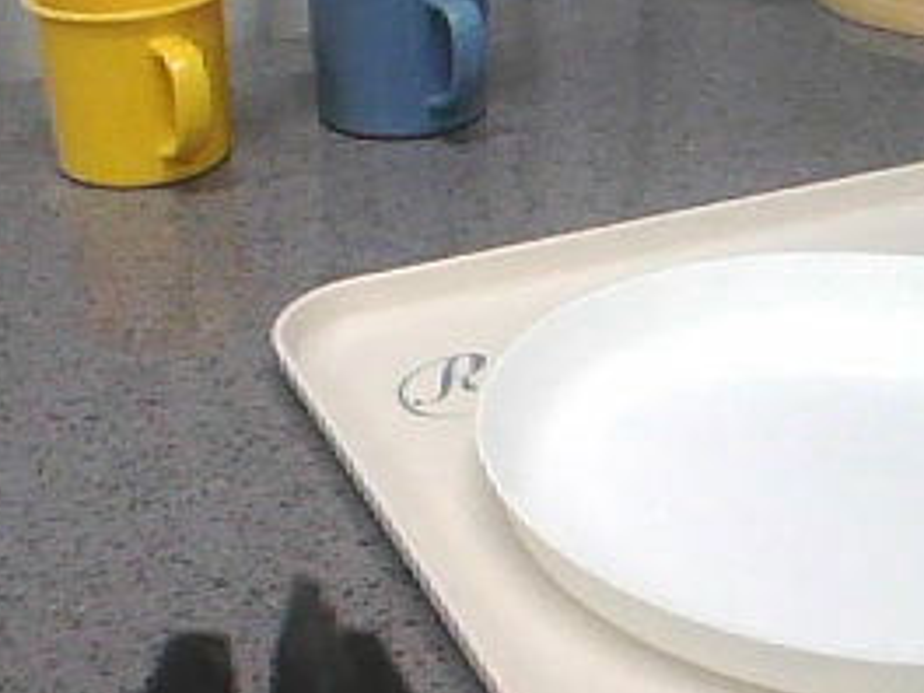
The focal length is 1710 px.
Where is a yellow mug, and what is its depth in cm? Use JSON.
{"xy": [127, 22], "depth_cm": 59.9}
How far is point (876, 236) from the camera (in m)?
0.544
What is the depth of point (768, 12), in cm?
76.9
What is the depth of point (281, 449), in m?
0.460
